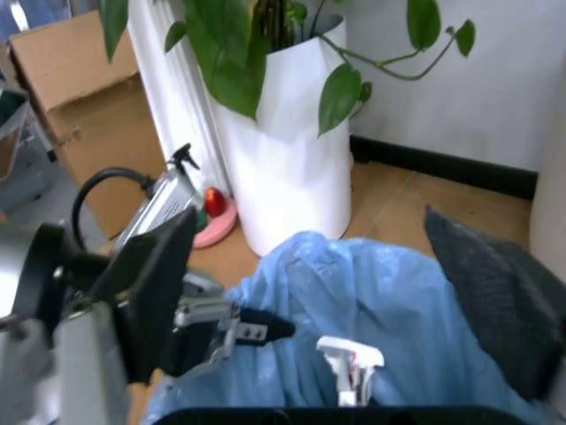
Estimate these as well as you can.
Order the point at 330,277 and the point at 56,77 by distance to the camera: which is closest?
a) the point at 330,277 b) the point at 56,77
a
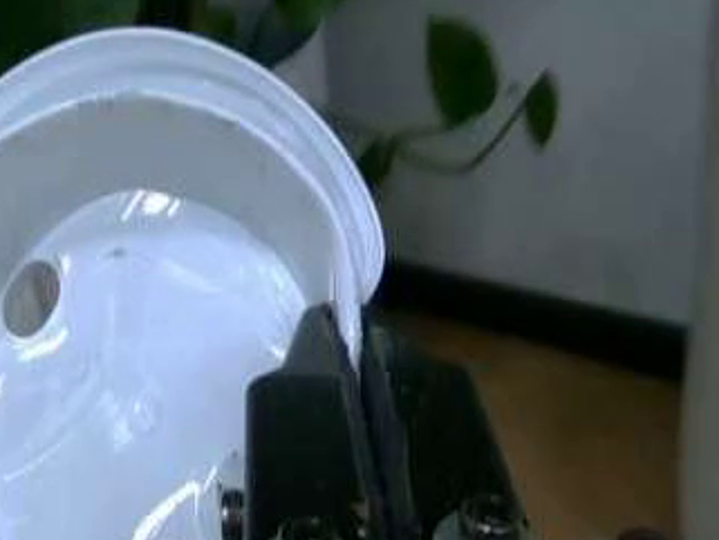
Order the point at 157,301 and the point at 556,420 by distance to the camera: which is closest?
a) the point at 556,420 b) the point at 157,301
b
